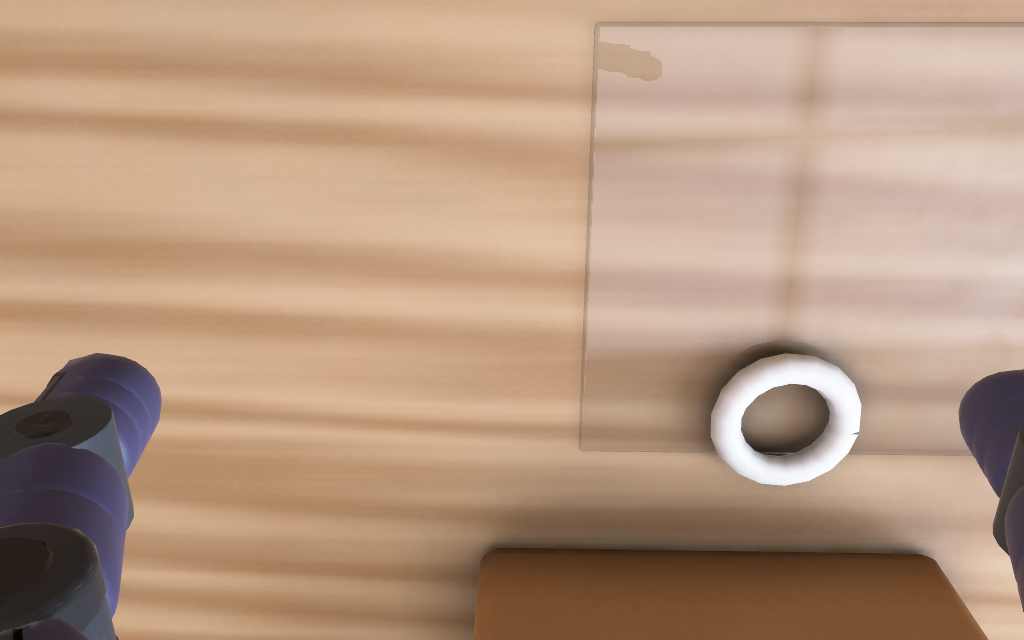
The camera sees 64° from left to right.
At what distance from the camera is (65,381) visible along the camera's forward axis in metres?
0.126

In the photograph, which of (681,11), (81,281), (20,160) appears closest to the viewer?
(681,11)

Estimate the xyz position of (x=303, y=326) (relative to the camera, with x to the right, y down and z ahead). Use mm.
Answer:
(-98, 3, 381)

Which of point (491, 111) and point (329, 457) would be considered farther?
point (329, 457)

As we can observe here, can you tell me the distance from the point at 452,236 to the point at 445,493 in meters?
0.139

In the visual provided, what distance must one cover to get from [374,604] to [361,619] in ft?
0.045

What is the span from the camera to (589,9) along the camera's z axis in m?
0.322

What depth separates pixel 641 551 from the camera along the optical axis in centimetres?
42.5

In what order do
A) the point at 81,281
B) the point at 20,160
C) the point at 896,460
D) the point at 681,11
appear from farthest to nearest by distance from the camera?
1. the point at 896,460
2. the point at 81,281
3. the point at 20,160
4. the point at 681,11

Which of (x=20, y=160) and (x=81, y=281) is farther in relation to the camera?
(x=81, y=281)

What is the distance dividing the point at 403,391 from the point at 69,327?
16.0cm

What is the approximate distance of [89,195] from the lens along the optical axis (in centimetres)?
35.8

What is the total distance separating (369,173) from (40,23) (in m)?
0.143

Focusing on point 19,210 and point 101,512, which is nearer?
point 101,512

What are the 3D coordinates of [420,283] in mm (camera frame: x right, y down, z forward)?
(-42, -17, 371)

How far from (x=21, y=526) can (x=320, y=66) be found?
27.6 centimetres

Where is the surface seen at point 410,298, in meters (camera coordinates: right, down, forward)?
(-0.047, -0.010, 0.374)

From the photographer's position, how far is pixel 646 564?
41.5 cm

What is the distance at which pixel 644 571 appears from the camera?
0.410m

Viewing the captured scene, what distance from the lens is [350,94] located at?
1.107 feet

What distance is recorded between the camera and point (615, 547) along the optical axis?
1.409 ft

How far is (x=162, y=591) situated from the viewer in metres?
0.449

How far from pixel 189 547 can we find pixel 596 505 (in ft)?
0.718
